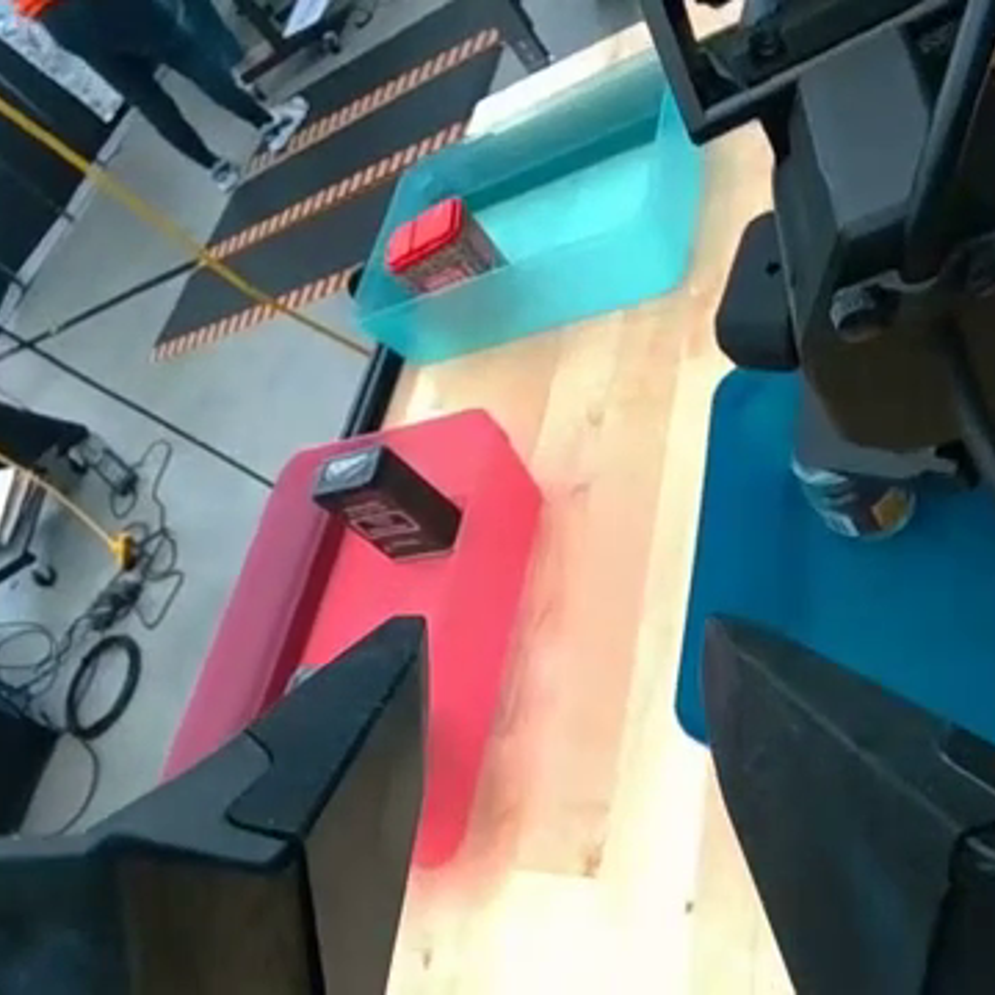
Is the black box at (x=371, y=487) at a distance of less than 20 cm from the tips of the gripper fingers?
Nope

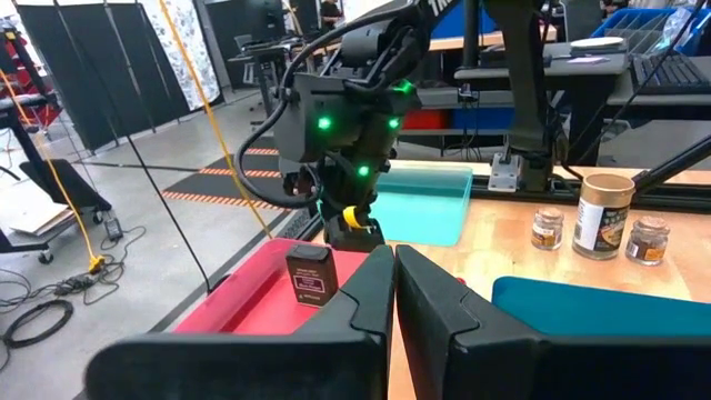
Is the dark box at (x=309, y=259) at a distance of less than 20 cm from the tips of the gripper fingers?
Nope

